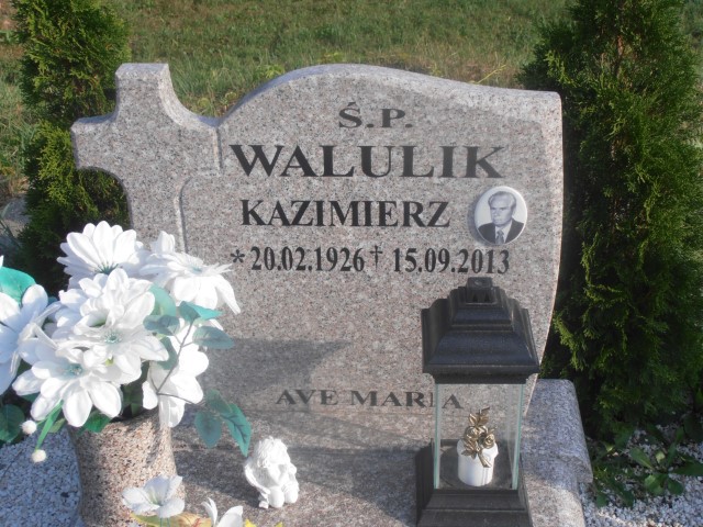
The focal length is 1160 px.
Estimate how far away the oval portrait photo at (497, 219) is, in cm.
178.0
